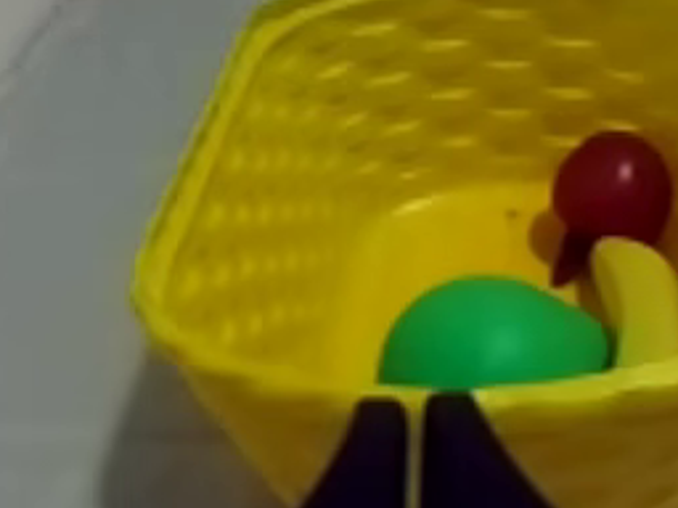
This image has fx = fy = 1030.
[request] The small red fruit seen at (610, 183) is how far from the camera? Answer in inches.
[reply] ~15.1 inches
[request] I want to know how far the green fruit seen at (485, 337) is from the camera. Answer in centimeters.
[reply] ~30.6 centimeters
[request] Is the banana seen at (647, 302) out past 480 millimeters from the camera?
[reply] No
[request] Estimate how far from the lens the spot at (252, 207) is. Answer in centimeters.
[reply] ~37.1 centimeters
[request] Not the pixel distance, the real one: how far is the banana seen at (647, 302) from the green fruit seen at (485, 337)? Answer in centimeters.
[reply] ~6.7 centimeters
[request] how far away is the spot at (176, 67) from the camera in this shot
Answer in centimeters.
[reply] ~60.9 centimeters
